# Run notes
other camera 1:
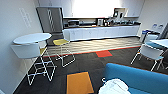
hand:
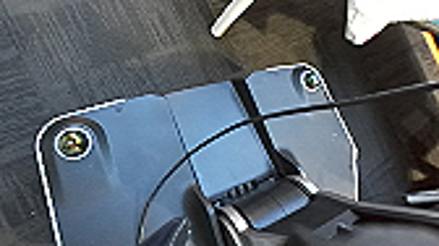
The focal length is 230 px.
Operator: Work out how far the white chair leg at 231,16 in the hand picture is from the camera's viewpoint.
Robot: About 30 inches.
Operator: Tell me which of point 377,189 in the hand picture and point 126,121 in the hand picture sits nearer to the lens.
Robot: Point 126,121 in the hand picture.
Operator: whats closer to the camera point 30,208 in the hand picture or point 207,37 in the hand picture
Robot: Point 30,208 in the hand picture.
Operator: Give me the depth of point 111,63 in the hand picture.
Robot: About 27 inches.
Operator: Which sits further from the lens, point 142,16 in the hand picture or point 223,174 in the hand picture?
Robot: Point 142,16 in the hand picture.
